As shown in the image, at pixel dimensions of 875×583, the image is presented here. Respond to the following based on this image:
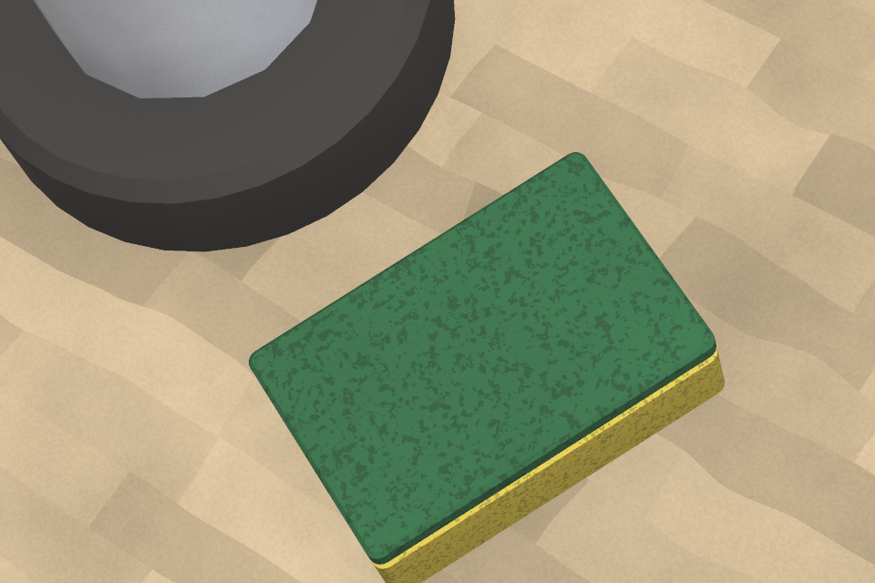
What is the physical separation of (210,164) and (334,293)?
45mm

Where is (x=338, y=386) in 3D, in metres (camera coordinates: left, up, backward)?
(0.021, -0.020, -0.591)

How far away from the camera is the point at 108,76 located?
61.8 cm

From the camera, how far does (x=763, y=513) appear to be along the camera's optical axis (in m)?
0.594

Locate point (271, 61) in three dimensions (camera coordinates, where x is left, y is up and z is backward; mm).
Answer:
(37, 51, -618)

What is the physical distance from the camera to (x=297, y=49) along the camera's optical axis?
61.8 centimetres

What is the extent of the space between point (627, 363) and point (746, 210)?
0.060 meters

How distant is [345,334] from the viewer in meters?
0.596

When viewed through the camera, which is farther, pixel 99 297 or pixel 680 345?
pixel 99 297

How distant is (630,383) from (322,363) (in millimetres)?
67

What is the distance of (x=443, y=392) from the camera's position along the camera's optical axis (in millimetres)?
587

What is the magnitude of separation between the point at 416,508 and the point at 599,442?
4.3 cm

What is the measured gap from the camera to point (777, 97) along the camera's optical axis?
63.2cm

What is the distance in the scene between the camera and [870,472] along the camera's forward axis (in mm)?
593

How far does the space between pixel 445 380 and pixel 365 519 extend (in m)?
0.035

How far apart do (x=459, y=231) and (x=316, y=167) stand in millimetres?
38

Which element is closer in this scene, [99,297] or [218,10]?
[218,10]

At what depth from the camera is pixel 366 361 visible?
593mm

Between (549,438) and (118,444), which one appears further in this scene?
(118,444)

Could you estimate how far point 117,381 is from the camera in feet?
2.078

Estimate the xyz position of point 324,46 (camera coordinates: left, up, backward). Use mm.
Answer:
(25, 55, -617)
